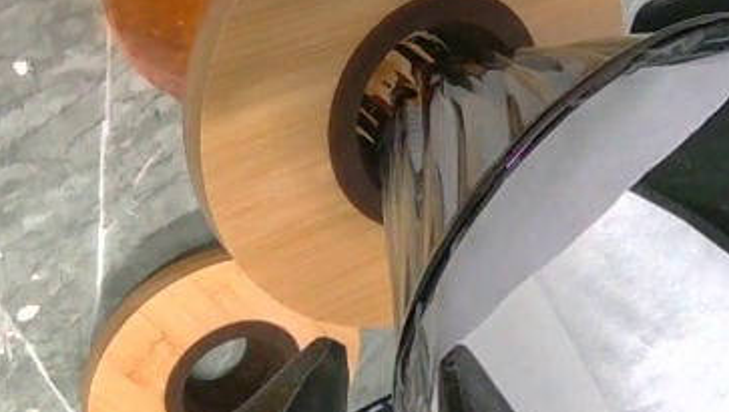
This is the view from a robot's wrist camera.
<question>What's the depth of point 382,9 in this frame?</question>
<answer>I'd estimate 19 cm.</answer>
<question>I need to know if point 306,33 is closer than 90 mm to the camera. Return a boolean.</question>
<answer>False</answer>
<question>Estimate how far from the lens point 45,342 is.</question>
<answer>The depth is 35 cm.</answer>
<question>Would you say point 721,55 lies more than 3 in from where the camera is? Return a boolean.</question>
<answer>True</answer>
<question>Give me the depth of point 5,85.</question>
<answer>It's 30 cm away.</answer>
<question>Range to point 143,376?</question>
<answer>The depth is 34 cm.</answer>
